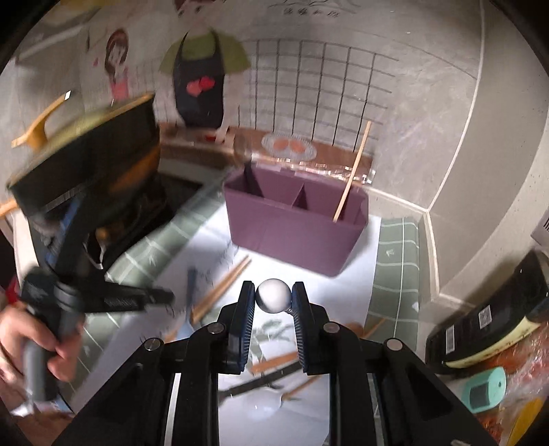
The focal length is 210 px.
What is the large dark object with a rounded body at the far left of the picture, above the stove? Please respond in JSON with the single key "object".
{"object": "cooking pot"}
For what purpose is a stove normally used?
A stove is normally used for heating and cooking food.
Find the distance between the purple divided box at pixel (294, 219) and point (173, 85). Answer in a sentence.
Measured in 3D, the distance from the purple divided box at pixel (294, 219) to point (173, 85) is 18.5 inches.
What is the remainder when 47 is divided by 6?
The remainder is 5, because 6 multiplied by 7 is 42 and 47 minus 42 is 5.
camera to the purple divided box at pixel (294, 219) distance pls
Answer in a sentence.
The purple divided box at pixel (294, 219) appears at a camera distance of 10.0 inches.
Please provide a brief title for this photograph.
Robot Gripper Above a Cluttered Kitchen Counter
